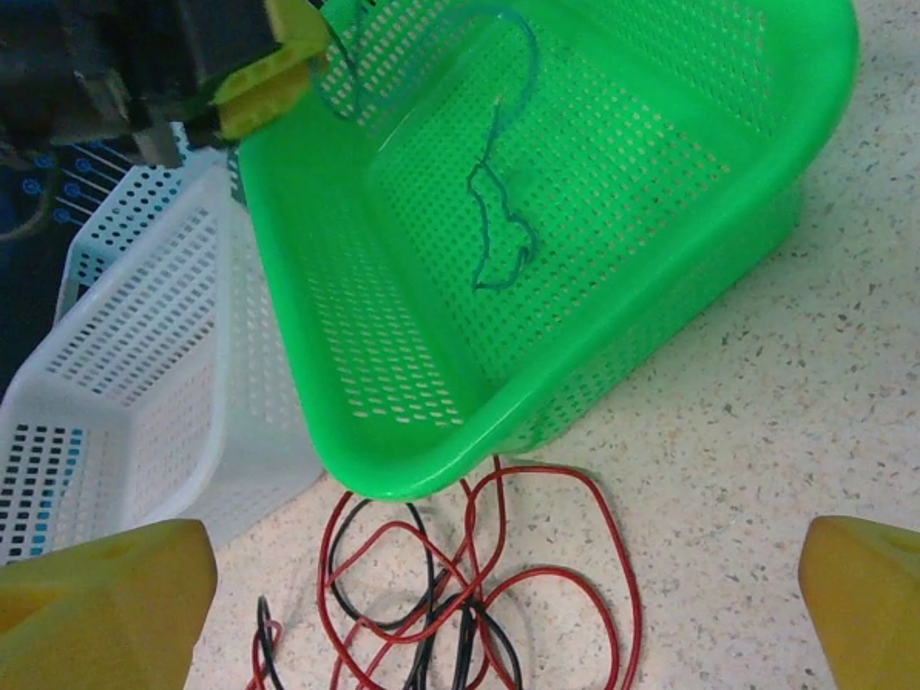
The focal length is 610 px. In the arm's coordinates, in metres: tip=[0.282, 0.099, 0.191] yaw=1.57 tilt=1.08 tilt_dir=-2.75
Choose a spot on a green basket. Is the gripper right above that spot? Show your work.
Green basket: pixel (698, 68)
Where the gripper would land: (788, 603)
Offset right in the image ≈ 0.019 m, ignoring height (the point only appears left of the landing spot because of the viewpoint)
Offset up in the image ≈ 0.236 m
Image right, in the arm's axes = (cos(yaw), sin(yaw)) = (cos(1.57), sin(1.57)) = (0.001, 1.000)
Image up, in the arm's axes = (-sin(yaw), cos(yaw)) = (-1.000, 0.001)
Move = offset right * image right + offset up * image up = 0.019 * (0.001, 1.000) + 0.236 * (-1.000, 0.001) = (-0.236, 0.019) m
New position = tip + move = (0.282, 0.099) + (-0.236, 0.019) = (0.046, 0.118) m
Distance to move = sqrt((-0.236)^2 + 0.019^2) = 0.237 m
Lined up (within 0.02 m)? 0.237 >= 0.02, so no
